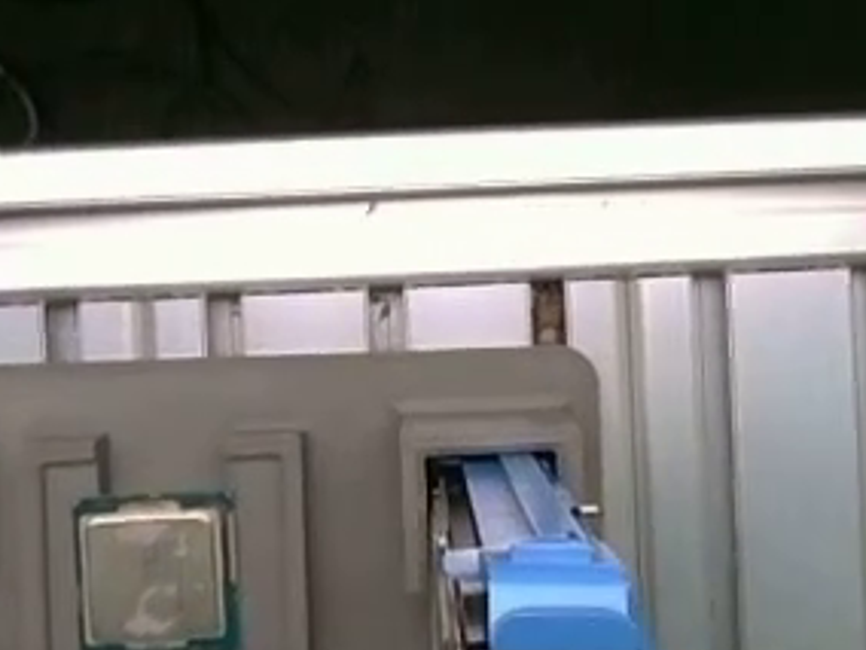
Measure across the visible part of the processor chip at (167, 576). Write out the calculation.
Physical size ≈ 3.4 cm
Opposite edges: (82, 579), (231, 574)
Size in the image = √((231 − 82)² + (579 − 574)²) = 149 px
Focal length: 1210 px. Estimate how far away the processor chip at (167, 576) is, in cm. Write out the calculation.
Depth = focal length × physical size ÷ size in the image = 1210 × 3.4 ÷ 149 = 27.6 cm
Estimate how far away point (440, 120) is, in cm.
113.3
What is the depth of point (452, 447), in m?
0.258
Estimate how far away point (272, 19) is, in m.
1.132
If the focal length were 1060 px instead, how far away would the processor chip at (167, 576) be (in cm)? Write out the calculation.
Depth = focal length × physical size ÷ size in the image = 1060 × 3.4 ÷ 149 = 24.2 cm
